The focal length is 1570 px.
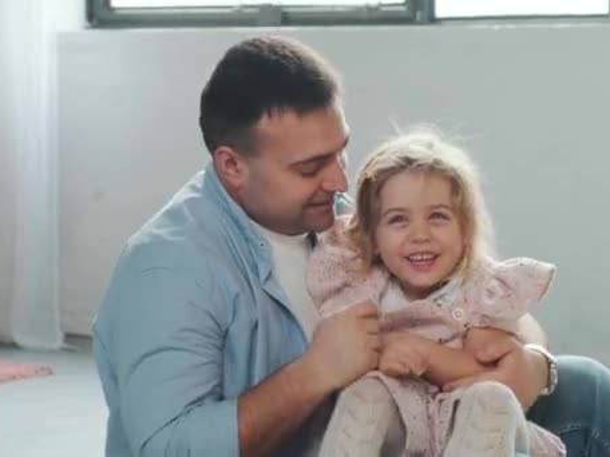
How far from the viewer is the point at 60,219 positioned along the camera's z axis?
15.6 ft

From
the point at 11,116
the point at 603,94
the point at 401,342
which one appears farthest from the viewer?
the point at 11,116

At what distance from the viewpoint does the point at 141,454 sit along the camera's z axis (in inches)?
71.5

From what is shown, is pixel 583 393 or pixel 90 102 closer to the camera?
pixel 583 393

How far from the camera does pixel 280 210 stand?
1963mm

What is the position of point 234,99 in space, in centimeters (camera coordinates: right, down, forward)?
(-9, -16, 193)

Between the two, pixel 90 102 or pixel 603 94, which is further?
pixel 90 102

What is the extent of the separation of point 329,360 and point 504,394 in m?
0.21

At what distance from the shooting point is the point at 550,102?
3.99 meters

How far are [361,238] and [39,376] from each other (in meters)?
2.25

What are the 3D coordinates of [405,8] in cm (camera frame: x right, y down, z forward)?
(28, -61, 433)

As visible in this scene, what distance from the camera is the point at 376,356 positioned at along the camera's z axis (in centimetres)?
185

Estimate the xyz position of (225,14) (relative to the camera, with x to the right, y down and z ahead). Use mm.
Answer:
(-233, -629, 4599)

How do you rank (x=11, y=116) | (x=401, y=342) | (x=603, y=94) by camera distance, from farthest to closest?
1. (x=11, y=116)
2. (x=603, y=94)
3. (x=401, y=342)

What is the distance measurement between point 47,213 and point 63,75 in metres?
0.42

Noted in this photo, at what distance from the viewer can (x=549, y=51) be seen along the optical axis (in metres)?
3.98

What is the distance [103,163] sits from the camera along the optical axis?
4.67m

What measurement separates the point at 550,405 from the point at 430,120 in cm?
217

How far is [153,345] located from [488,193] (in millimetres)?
2396

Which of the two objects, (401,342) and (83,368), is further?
(83,368)

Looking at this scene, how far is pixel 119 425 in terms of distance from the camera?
1955 millimetres

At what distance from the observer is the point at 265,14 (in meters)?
4.53

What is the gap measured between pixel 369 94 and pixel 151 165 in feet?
2.42
